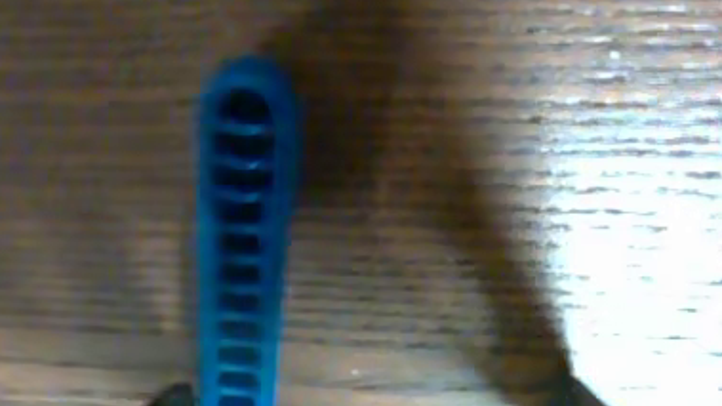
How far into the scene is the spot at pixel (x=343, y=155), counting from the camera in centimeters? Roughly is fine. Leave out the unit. 8
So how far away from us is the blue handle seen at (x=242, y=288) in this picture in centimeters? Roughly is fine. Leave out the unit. 8
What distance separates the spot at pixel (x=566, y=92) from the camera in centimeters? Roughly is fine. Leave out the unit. 8
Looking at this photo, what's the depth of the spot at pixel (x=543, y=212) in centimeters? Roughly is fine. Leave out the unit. 8
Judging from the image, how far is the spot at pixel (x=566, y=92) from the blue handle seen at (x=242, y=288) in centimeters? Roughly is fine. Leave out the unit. 5
